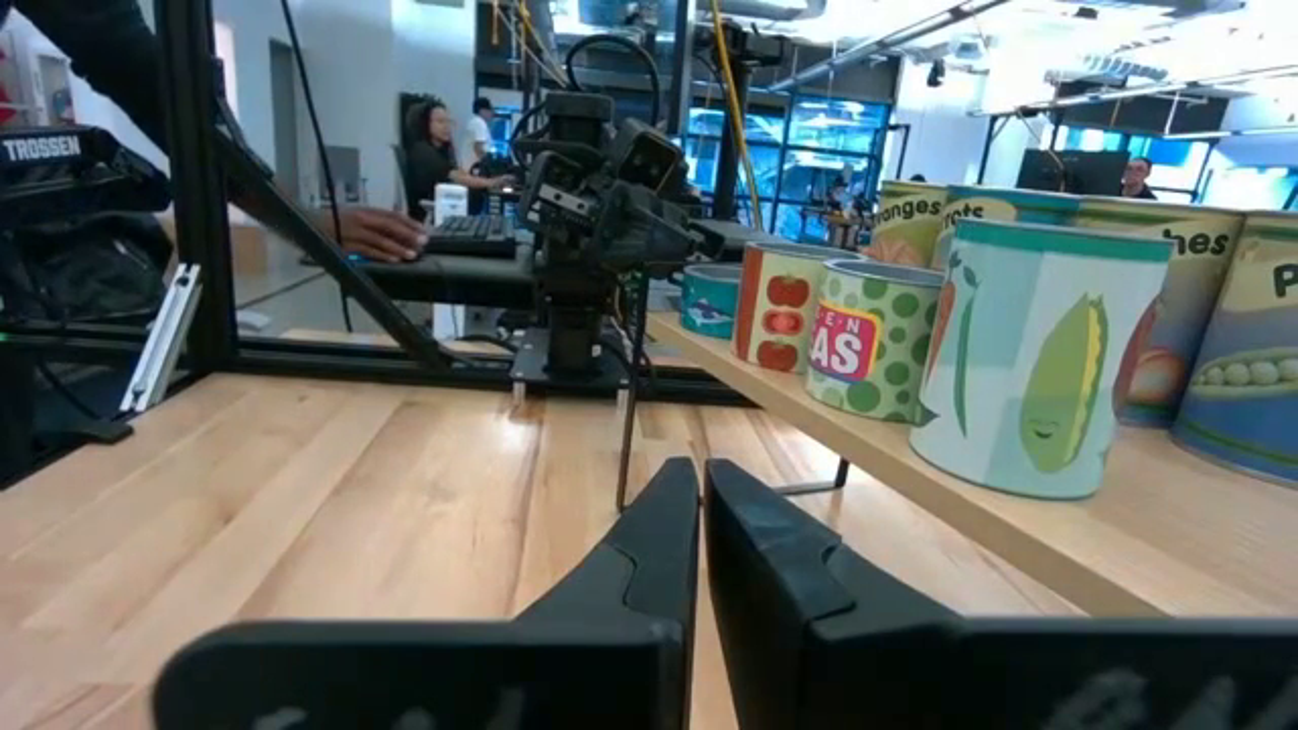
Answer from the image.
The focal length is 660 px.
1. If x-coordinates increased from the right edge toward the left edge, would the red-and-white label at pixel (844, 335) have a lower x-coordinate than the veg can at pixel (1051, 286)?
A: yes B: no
B
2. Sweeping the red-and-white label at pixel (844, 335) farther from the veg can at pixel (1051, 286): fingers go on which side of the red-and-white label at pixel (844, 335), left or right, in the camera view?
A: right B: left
A
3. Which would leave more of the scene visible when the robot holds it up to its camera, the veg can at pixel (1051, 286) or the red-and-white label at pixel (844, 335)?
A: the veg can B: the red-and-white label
B
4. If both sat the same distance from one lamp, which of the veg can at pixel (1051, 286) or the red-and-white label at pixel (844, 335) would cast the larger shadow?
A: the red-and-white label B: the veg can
B
